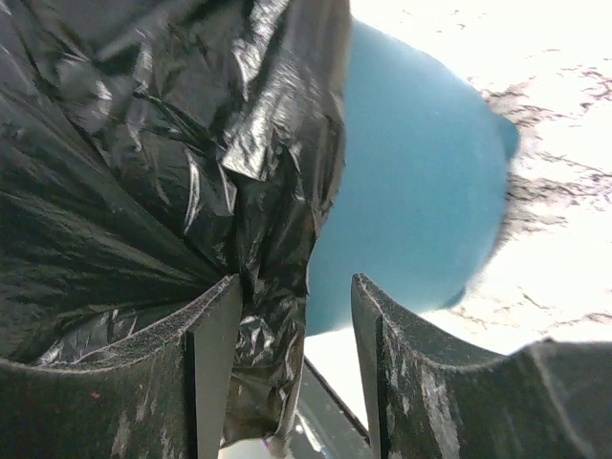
Can you estimate how far the point at (584, 190) is from the point at (462, 319)?
1) 121 mm 2) 387 mm 3) 691 mm 4) 216 mm
Answer: 1) 121 mm
Is the camera more than 460 mm away from the point at (584, 190)?
1) No 2) Yes
Answer: 1) No
Next, the distance between the point at (308, 152) and the point at (426, 24).
1) 72 mm 2) 140 mm 3) 271 mm
Answer: 3) 271 mm
What's the distance to the point at (462, 319) from the camera position?
1) 457 mm 2) 282 mm 3) 742 mm 4) 174 mm
Answer: 2) 282 mm
Taking depth into account, what's the distance between the point at (207, 166) and the point at (170, 111)?
Answer: 22 mm
